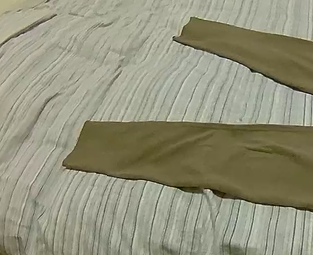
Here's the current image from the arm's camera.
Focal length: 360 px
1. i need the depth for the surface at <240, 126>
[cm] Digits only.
58.5
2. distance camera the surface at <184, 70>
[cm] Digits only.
73.4
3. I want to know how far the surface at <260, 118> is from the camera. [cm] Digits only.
59.6
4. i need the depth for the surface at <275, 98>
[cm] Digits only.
62.7
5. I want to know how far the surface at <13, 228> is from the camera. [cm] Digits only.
54.3
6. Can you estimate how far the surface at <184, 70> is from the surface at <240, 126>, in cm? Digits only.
20.6
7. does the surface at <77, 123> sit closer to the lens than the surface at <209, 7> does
Yes
